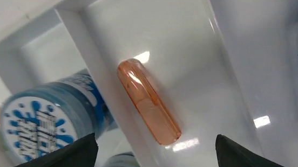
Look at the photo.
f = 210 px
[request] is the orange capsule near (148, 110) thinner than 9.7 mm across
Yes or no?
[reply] No
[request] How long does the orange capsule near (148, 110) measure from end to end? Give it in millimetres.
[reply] 88 mm
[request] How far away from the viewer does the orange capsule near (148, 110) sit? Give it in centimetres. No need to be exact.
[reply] 19 cm
